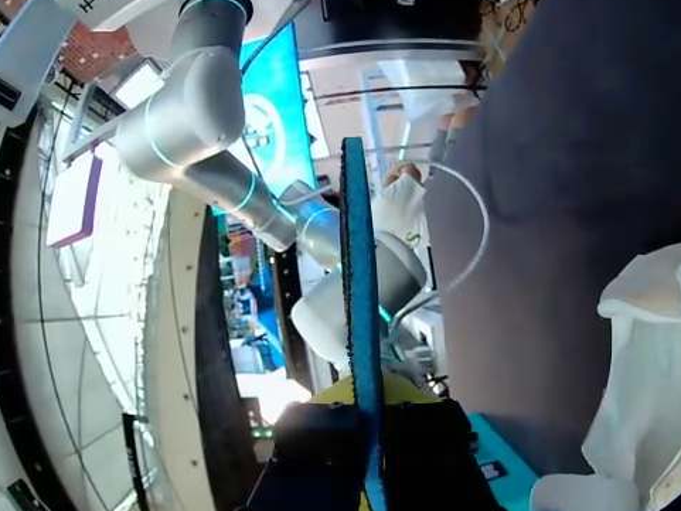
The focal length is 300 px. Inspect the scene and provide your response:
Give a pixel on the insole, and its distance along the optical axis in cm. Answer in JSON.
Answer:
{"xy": [360, 279], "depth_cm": 8.5}

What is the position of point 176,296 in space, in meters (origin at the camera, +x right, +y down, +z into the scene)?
(-3.272, 0.793, 5.266)

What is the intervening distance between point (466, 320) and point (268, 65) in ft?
4.970

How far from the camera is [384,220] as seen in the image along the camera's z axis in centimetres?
134.6

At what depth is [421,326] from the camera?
2861 millimetres

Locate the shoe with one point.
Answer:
[660, 380]

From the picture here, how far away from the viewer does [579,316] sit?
0.254 metres

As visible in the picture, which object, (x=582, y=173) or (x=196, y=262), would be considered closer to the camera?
(x=582, y=173)

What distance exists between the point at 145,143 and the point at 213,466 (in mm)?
6542

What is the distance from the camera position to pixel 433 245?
93.0 centimetres

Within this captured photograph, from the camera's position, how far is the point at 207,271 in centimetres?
588.3

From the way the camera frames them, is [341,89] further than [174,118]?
Yes

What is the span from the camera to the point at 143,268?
4796 mm

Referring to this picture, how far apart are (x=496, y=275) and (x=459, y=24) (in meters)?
1.740

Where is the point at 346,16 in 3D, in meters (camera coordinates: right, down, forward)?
(-0.014, -1.376, 1.323)

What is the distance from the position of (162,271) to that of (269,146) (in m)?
4.886

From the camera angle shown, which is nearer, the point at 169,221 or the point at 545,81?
the point at 545,81

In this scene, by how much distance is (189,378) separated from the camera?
4925mm

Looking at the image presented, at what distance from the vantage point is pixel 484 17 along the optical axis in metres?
1.253
